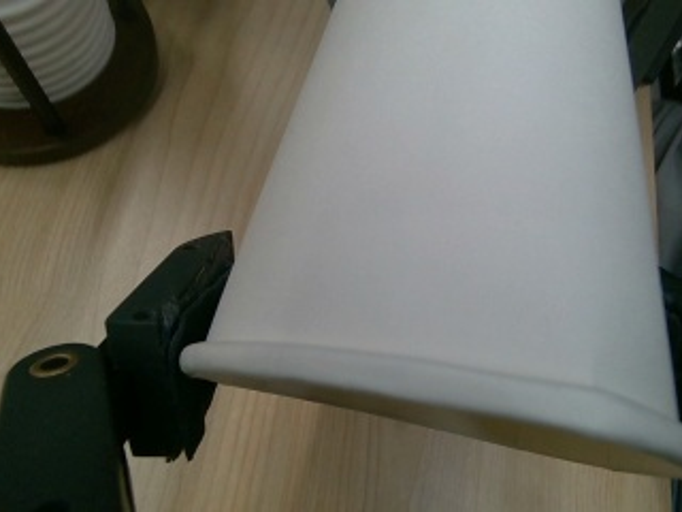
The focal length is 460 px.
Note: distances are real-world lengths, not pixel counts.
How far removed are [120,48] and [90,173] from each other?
0.058 meters

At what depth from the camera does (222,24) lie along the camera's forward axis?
9.17 inches

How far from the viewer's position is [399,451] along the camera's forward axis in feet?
0.598

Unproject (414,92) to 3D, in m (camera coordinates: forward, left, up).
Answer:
(0.069, -0.011, 0.024)

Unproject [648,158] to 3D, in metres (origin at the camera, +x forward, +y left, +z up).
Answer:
(0.258, -0.175, 0.055)

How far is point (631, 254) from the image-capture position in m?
0.063

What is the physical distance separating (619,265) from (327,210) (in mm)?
41

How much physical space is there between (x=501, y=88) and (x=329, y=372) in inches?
1.87

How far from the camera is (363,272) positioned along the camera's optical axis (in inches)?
2.42

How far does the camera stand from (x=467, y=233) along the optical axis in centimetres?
6.0

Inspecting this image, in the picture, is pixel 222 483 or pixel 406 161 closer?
pixel 406 161

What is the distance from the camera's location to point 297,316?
6.3 centimetres

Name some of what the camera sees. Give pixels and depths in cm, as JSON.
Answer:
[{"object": "cup", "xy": [463, 201], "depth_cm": 6.2}]

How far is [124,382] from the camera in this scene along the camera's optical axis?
0.073 m

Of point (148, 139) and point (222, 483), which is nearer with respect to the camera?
point (222, 483)

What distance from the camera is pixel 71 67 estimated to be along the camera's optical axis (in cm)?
18.2

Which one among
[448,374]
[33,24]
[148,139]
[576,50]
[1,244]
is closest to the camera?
[448,374]
